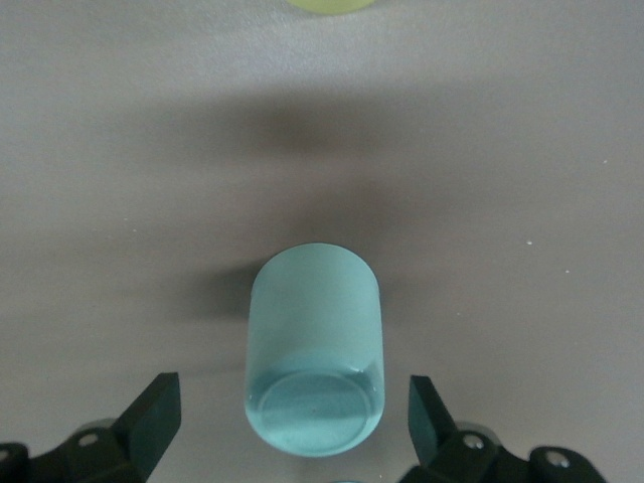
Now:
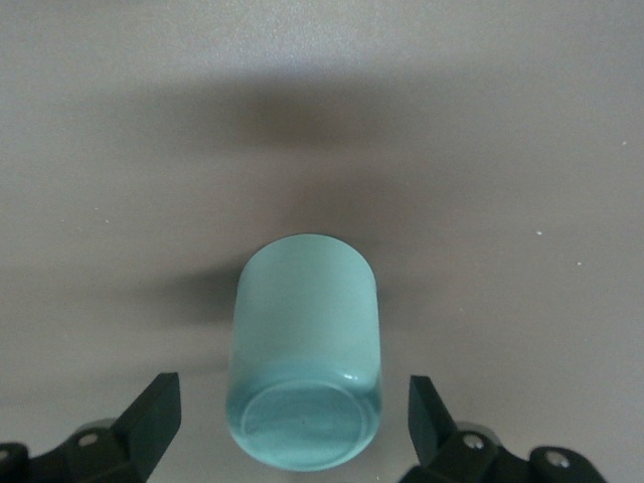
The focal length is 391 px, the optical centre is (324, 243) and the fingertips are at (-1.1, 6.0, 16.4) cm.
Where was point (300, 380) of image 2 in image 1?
[310, 373]
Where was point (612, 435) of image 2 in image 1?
[607, 435]
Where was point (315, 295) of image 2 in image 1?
[324, 298]
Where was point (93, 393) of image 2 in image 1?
[111, 387]
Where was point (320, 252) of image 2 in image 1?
[328, 259]
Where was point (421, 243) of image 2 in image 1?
[420, 250]
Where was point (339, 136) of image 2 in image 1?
[344, 149]
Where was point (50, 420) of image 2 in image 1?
[70, 412]
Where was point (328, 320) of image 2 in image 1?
[336, 320]
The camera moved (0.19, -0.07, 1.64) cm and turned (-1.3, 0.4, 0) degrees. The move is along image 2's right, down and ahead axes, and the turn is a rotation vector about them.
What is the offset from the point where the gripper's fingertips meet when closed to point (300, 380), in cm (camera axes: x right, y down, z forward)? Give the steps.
Match in image 1: (310, 373)
Lens distortion: small
Without the rotation = (310, 373) rotated by (1.3, -0.4, 0) degrees = (307, 363)
Parallax in y = 363 - 380 = -17 px
Pixels from centre = 363 - 243 = 120 px
Depth = (focal length * move down - pixels from centre * move ahead) / parallax = (391 * (-0.07) - 120 * 1.64) / (-17) = (-27.37 - 196.8) / (-17) = -224.17 / (-17) = 13.2 cm
Right of the camera = (x - centre x) * depth / focal length = (300 - 324) * 13.2 / 391 = -0.8 cm
Down from the camera = (y - centre y) * depth / focal length = (380 - 243) * 13.2 / 391 = 4.6 cm
From the fingertips = (right, down, depth) - fingertips = (-0.8, 4.6, 13.2) - (-1.1, 6.0, 16.4) = (0.3, -1.4, -3.2) cm
Between the fingers? maybe
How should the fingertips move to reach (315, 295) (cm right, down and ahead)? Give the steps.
Match in image 1: (324, 298)
Lens distortion: small
Without the rotation = (324, 298) rotated by (1.3, -0.4, 0) degrees = (321, 289)
Parallax in x = 321 - 315 = 6 px, too small to triangulate
Estimated depth: about 16.0 cm
Right of the camera = (x - centre x) * depth / focal length = (315 - 324) * 16.0 / 391 = -0.4 cm
Down from the camera = (y - centre y) * depth / focal length = (295 - 243) * 16.0 / 391 = 2.1 cm
From the fingertips = (right, down, depth) - fingertips = (-0.4, 2.1, 16.0) - (-1.1, 6.0, 16.4) = (0.7, -3.9, -0.4) cm
Between the fingers? no
